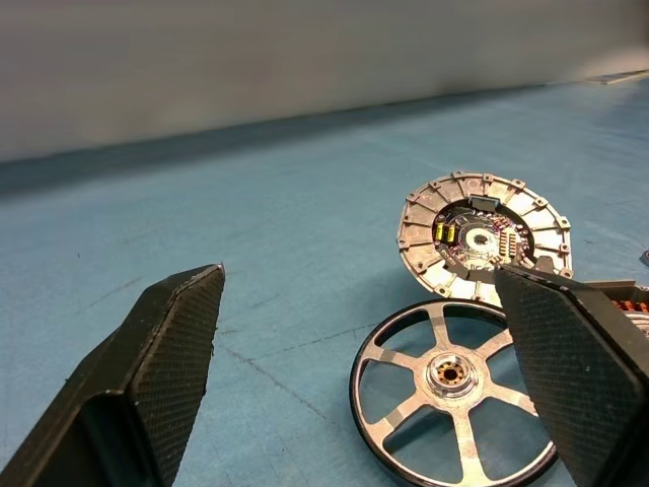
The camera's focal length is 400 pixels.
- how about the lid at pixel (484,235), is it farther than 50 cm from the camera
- no
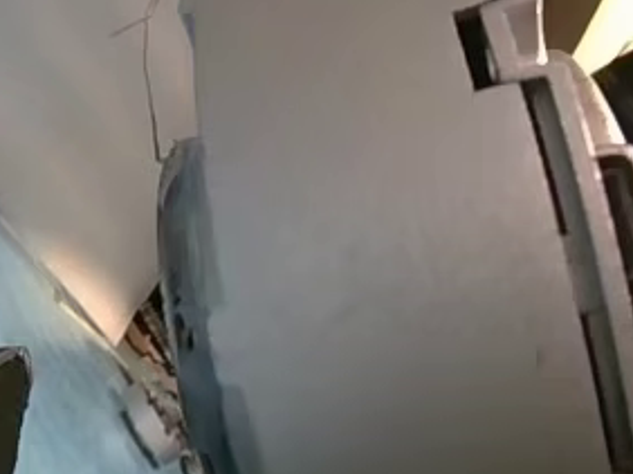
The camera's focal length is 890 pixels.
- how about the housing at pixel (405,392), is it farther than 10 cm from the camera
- no
